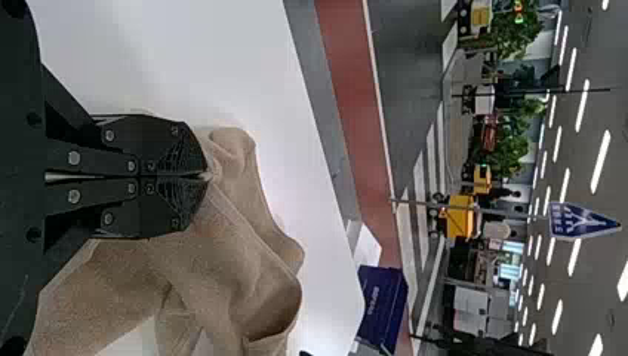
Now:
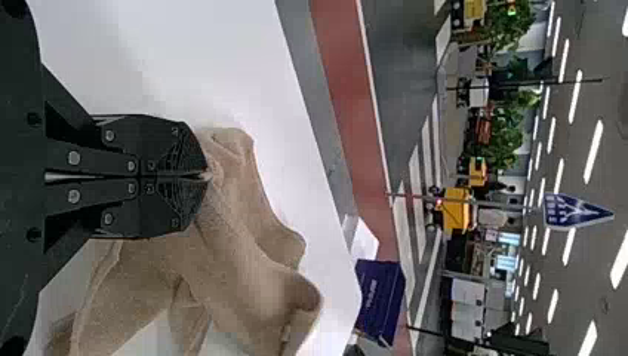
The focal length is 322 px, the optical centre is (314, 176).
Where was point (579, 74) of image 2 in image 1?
[587, 83]
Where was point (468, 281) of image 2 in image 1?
[472, 289]
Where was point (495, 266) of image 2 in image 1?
[498, 275]
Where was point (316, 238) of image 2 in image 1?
[317, 244]
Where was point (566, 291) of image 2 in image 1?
[571, 302]
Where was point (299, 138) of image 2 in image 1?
[303, 142]
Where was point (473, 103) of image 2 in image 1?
[478, 110]
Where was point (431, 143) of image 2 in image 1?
[436, 149]
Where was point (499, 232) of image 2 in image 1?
[503, 240]
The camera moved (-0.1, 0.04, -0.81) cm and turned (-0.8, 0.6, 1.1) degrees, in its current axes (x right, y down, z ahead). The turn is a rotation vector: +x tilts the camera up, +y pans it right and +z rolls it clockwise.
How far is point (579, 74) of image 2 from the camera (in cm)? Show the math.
Same point in image 1: (587, 83)
Lens distortion: small
With the camera's turn undone = (587, 83) rotated by (0.8, -0.6, -1.1) degrees = (581, 74)
Disparity in x = 581 - 579 = 2 px, too small to triangulate
Estimated depth ≈ 645.4 cm
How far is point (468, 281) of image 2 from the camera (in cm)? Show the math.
Same point in image 1: (472, 289)
Lens distortion: small
With the camera's turn undone = (472, 289) rotated by (0.8, -0.6, -1.1) degrees = (469, 280)
Disparity in x = 469 - 468 = 1 px, too small to triangulate
Estimated depth ≈ 808.8 cm
